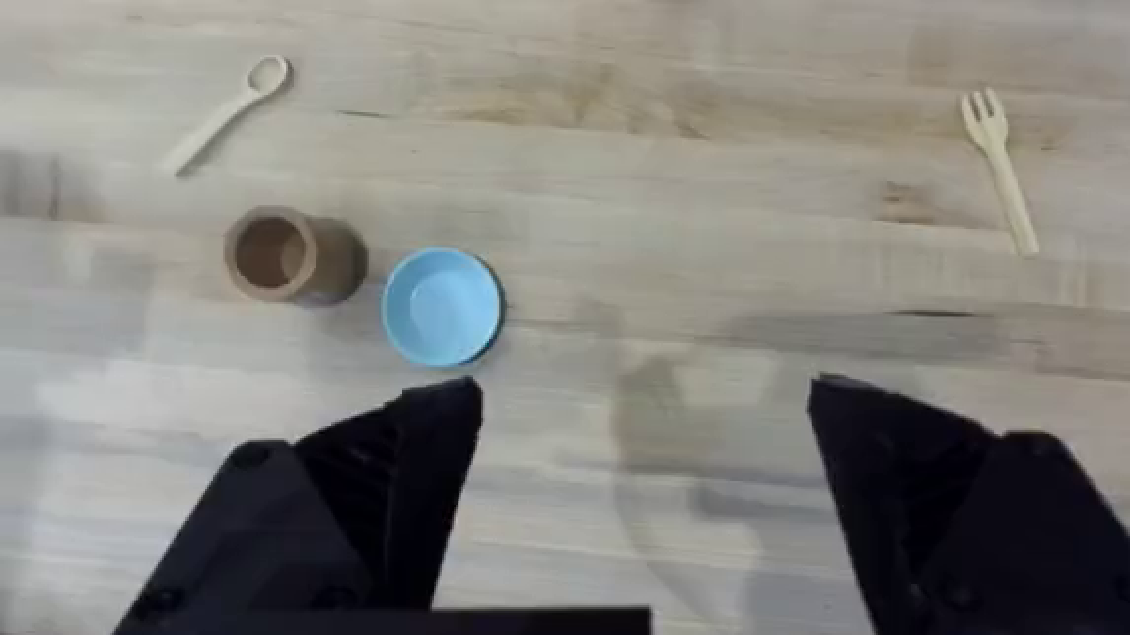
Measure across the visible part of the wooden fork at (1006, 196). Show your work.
Real size ≈ 11.2 cm
Edges: (977, 92), (1024, 255)
Size in pixels = √((1024 - 977)² + (255 - 92)²) = 170 px
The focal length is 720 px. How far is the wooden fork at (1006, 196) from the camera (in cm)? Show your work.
Depth = focal length × real size / size in pixels = 720 × 11.2 / 170 = 47.4 cm
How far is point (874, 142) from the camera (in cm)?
47.9
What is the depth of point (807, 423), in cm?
47.7
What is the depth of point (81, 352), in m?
0.49
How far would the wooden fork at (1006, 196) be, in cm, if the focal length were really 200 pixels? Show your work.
Depth = focal length × real size / size in pixels = 200 × 11.2 / 170 = 13.2 cm
